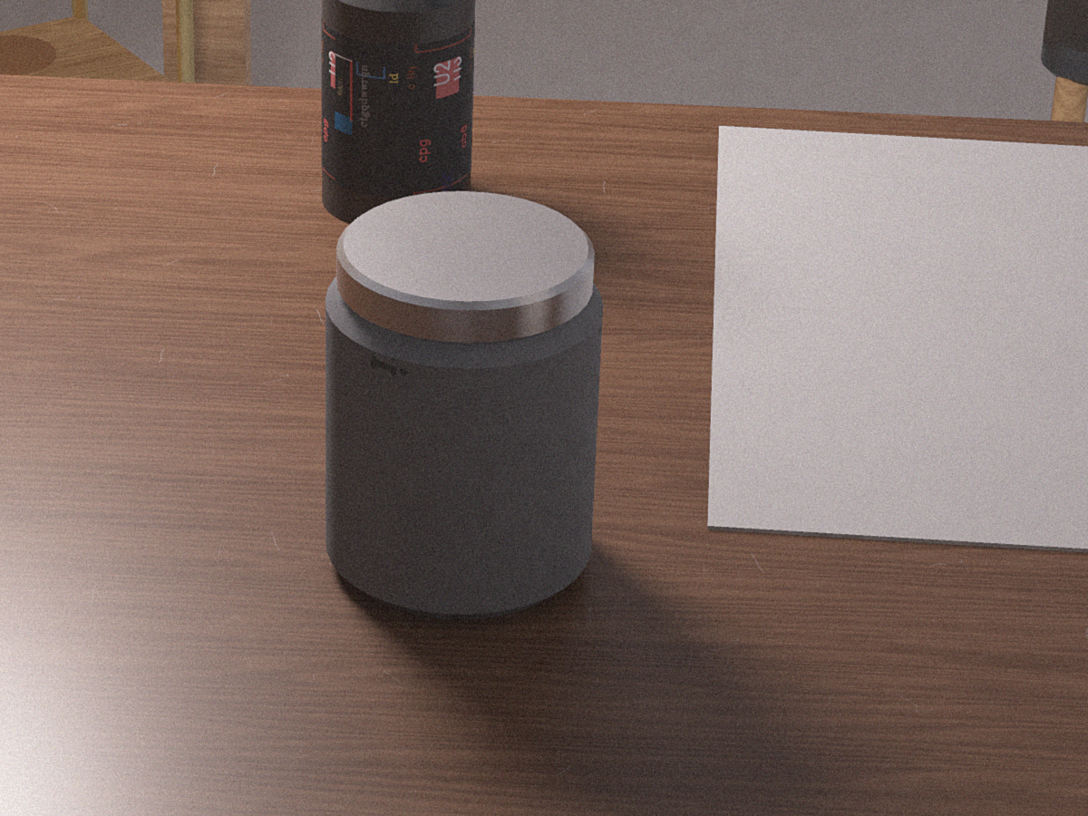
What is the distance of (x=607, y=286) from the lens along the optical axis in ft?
3.948

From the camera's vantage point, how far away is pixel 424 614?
3.268ft

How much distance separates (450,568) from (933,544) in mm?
173

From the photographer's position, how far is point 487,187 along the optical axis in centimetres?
127.7

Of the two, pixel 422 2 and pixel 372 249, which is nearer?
pixel 372 249

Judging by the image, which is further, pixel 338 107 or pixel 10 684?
pixel 338 107

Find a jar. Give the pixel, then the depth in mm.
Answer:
[461,403], 953 mm

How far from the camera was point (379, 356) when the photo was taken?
95.4 cm

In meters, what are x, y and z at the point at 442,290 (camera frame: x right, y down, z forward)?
(-0.031, -0.035, 0.947)

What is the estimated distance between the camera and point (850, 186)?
1.286m

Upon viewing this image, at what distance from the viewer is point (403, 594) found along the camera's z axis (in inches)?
39.00

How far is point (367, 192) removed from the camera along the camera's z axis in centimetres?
123.2

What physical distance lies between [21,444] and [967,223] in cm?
40.1

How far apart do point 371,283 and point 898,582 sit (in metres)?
0.208

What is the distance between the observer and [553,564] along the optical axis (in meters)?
0.996

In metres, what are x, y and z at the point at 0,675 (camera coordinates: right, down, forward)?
(-0.167, 0.082, 0.963)

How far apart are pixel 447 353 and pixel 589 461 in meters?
0.074
